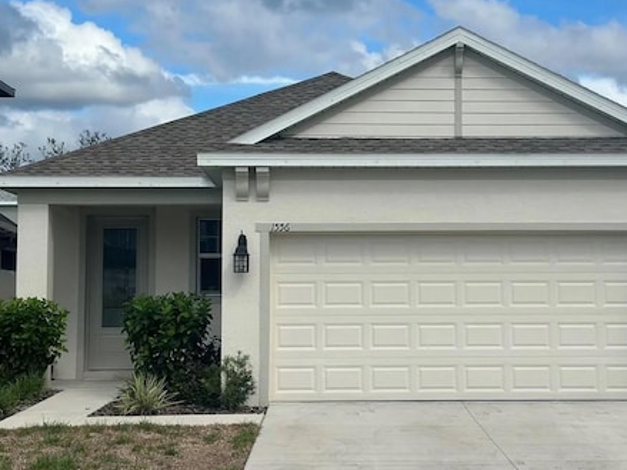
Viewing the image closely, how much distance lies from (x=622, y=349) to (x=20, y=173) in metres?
8.73

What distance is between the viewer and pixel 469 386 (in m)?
11.7

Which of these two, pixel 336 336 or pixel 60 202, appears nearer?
pixel 336 336

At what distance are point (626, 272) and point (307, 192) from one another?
13.5 feet

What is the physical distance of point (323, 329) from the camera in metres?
11.8

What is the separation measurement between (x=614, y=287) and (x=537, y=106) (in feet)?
8.35

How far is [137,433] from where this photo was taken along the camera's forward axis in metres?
9.86

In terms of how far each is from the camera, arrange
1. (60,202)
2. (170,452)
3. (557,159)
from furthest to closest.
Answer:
(60,202) > (557,159) > (170,452)

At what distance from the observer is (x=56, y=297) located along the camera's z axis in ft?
49.1

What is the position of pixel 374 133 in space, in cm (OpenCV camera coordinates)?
(80, -132, 1223)

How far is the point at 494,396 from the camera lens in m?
11.6

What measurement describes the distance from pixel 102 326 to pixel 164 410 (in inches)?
173

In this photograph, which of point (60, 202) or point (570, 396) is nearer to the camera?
point (570, 396)

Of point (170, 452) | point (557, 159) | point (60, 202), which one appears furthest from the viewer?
point (60, 202)

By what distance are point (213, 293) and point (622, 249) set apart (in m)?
6.51

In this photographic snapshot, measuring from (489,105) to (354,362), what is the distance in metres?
3.76

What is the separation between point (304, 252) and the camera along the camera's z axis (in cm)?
1186

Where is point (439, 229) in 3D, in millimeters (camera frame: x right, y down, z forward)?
(1562, -70, 11656)

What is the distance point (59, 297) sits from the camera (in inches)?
589

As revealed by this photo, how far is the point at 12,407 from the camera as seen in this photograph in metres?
11.7

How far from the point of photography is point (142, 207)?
1510 cm

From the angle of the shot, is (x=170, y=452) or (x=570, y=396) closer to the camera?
(x=170, y=452)

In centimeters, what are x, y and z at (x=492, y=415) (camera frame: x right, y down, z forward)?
(203, 205, 1073)
